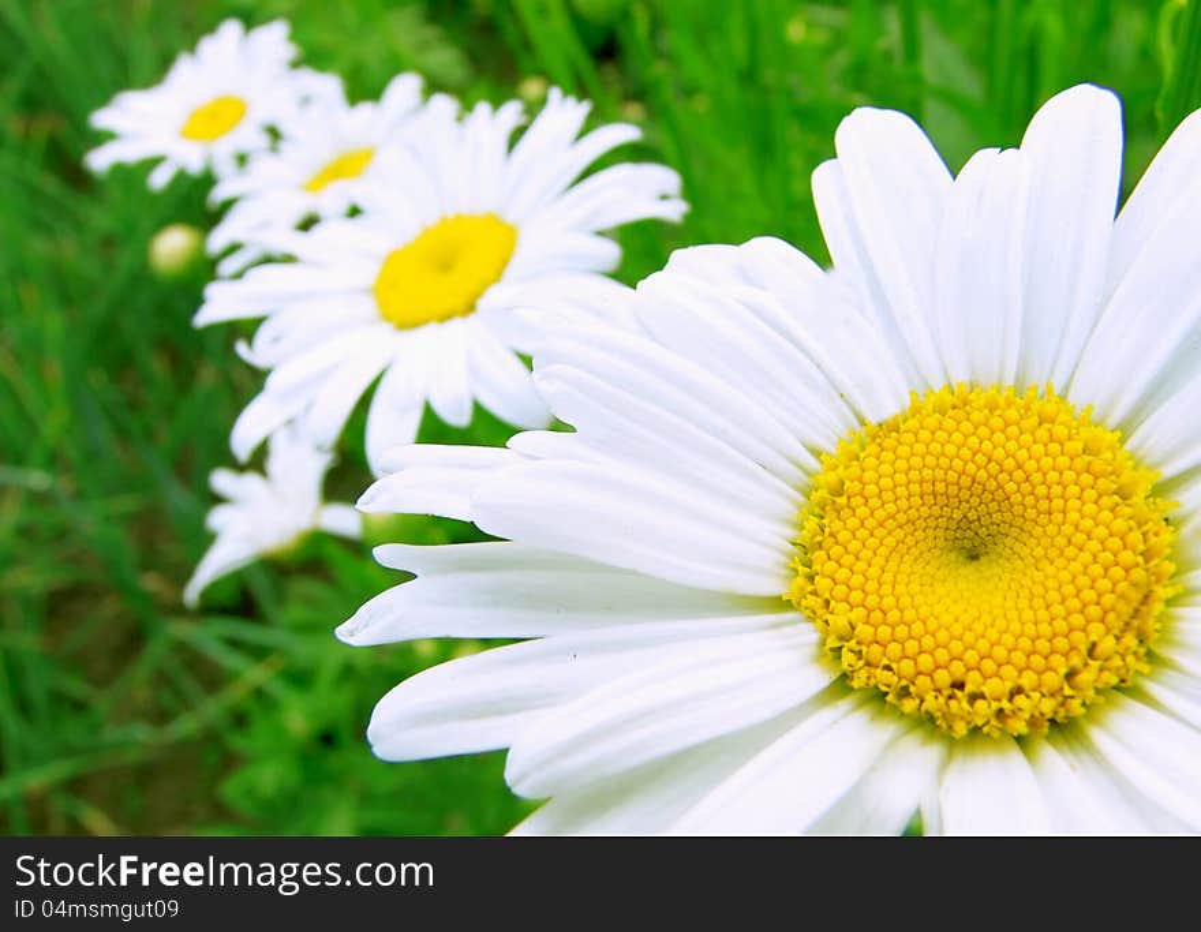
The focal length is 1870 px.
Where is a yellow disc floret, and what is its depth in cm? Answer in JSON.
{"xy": [984, 560], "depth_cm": 9.8}
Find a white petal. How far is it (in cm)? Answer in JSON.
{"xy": [526, 595], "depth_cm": 9.5}
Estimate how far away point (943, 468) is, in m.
0.100
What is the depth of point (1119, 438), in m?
0.098
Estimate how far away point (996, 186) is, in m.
0.096
